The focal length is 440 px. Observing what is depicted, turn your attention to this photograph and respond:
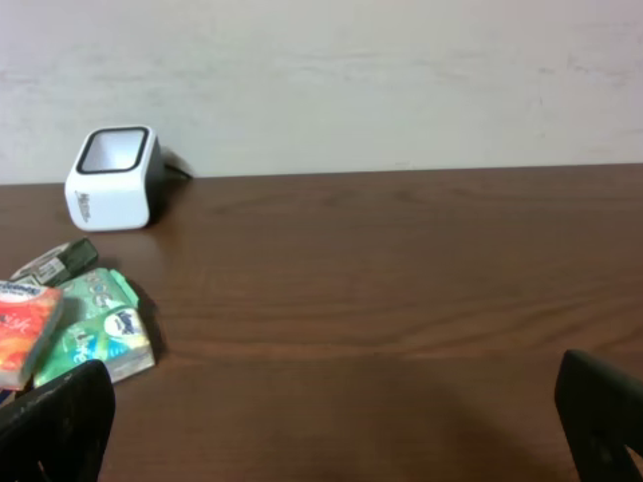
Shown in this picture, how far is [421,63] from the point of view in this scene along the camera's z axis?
53.5 centimetres

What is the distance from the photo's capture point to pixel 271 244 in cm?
46.1

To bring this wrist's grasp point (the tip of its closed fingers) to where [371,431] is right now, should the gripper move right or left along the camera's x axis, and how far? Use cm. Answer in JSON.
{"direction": "right", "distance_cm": 3.0}

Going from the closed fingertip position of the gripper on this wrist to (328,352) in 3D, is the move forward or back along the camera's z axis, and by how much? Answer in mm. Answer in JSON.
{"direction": "forward", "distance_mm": 230}

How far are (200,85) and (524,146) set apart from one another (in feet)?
1.446

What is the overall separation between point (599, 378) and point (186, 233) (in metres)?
0.459

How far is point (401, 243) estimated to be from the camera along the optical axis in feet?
1.478

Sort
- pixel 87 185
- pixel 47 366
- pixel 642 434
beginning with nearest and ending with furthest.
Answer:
pixel 642 434
pixel 47 366
pixel 87 185

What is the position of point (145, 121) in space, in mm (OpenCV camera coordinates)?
(-232, -158, 574)

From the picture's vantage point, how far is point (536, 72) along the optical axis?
21.34 inches

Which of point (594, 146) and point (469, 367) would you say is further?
point (594, 146)

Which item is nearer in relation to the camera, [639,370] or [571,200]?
[639,370]

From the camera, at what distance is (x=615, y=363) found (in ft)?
0.988

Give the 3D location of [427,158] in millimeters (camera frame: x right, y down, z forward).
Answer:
(148, -115, 603)

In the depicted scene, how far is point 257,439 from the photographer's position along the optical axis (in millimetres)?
268

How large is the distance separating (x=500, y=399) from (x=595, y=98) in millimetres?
468

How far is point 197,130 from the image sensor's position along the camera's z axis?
582mm

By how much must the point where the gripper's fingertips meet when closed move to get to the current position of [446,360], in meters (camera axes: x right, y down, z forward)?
(0.089, 0.052, 0.218)

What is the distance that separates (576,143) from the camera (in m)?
0.591

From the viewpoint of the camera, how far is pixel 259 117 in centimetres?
57.2

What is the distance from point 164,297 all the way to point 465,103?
436mm

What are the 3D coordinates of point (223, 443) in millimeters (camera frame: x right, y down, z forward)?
(-60, 124, 267)

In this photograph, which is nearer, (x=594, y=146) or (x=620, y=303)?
(x=620, y=303)

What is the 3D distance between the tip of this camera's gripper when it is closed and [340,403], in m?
0.205

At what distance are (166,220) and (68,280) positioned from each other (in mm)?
163

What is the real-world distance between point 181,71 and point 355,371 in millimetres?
430

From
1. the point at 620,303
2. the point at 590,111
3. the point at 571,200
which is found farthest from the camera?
the point at 590,111
